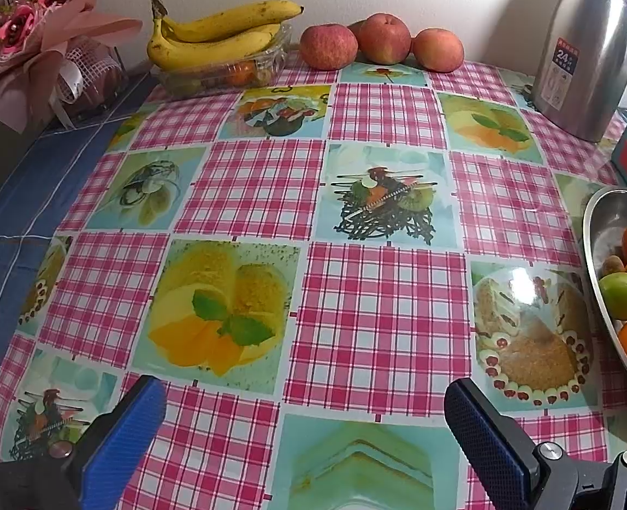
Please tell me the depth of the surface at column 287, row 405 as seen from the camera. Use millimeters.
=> Roughly 197 mm.
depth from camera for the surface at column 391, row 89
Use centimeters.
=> 37.5 cm, roughly.
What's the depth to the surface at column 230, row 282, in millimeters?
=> Maybe 250 mm.
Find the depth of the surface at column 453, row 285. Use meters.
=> The depth is 0.234 m.
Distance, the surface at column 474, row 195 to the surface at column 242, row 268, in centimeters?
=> About 21.3 cm.
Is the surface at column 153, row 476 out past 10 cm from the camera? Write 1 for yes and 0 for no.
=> 1
